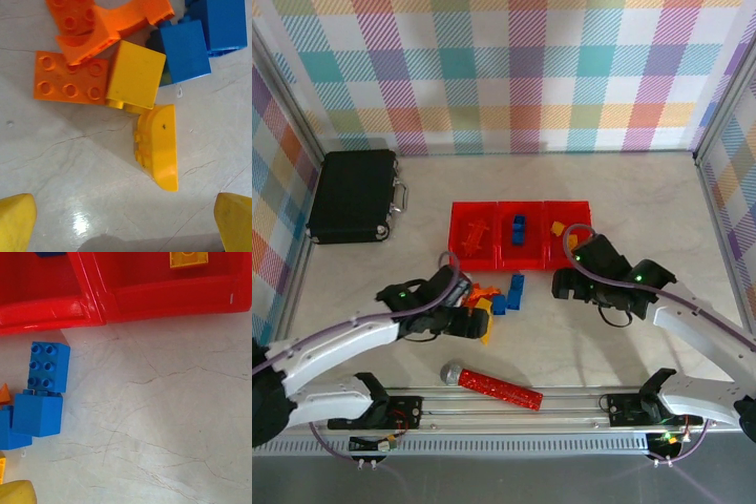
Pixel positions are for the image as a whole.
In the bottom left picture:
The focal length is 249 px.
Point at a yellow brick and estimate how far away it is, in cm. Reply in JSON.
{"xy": [188, 256], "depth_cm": 20.7}
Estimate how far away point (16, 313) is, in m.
0.223
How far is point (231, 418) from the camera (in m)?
0.221
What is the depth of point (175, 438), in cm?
23.1
